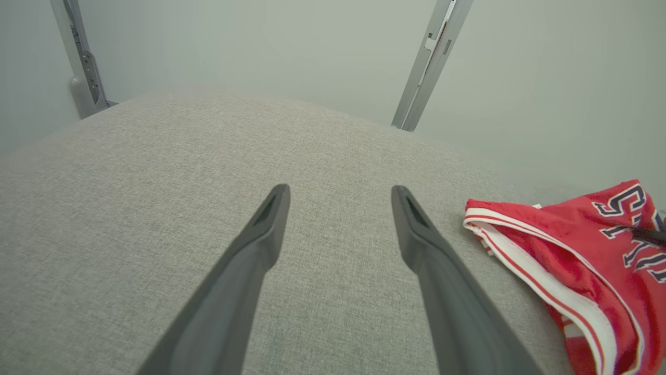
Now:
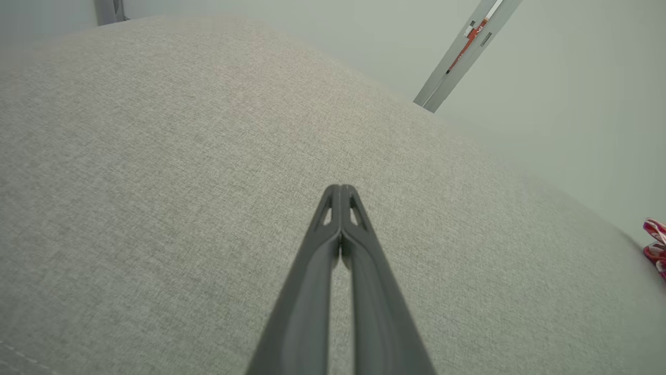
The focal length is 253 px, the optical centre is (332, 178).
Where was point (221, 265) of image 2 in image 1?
hidden
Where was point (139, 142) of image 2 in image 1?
[95, 245]
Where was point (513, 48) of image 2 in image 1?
[476, 48]
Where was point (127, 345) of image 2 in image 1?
out of view
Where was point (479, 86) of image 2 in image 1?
[453, 90]
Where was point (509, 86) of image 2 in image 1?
[483, 84]
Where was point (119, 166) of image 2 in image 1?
[76, 276]
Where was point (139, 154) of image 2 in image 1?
[96, 258]
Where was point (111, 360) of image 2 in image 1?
out of view
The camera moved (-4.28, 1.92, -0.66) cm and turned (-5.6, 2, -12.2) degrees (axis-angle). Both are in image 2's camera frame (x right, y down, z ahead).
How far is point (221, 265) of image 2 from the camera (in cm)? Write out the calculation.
Same point in image 1: hidden, so can't triangulate
Estimated depth ≈ 15.1 cm
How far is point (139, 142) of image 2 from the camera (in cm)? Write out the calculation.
Same point in image 1: (95, 245)
Lens distortion: too large to triangulate
Estimated depth ≈ 17.7 cm
